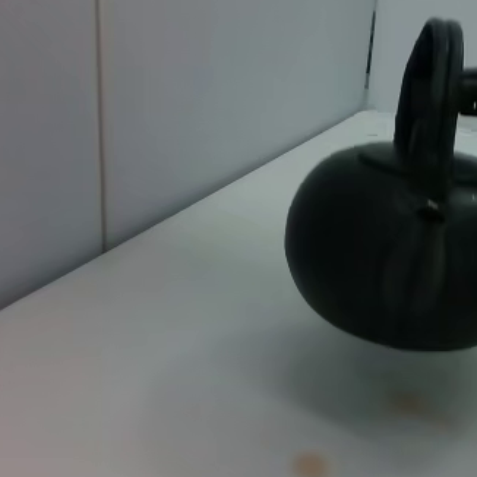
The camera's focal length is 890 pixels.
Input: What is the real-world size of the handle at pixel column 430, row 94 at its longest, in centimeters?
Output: 7.3
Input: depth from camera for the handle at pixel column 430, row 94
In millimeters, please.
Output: 377
